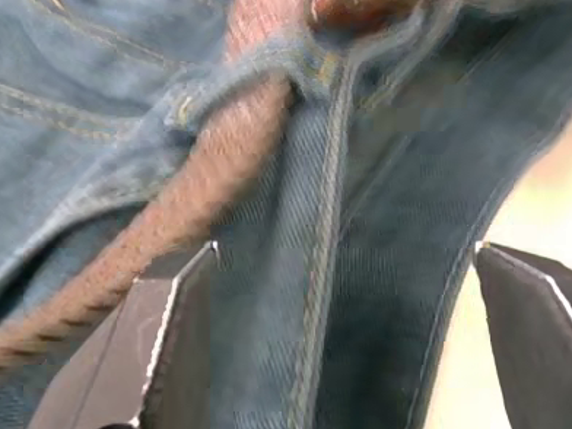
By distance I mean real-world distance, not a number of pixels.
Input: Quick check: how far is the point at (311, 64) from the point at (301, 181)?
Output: Close to 2.6 cm.
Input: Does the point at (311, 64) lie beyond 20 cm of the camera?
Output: Nope.
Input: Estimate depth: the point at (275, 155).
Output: Estimated at 13.2 cm.
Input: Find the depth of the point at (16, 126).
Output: About 19.8 cm.
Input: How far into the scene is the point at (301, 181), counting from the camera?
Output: About 13.2 cm from the camera.
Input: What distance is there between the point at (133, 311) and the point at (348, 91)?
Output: Roughly 7.6 cm.
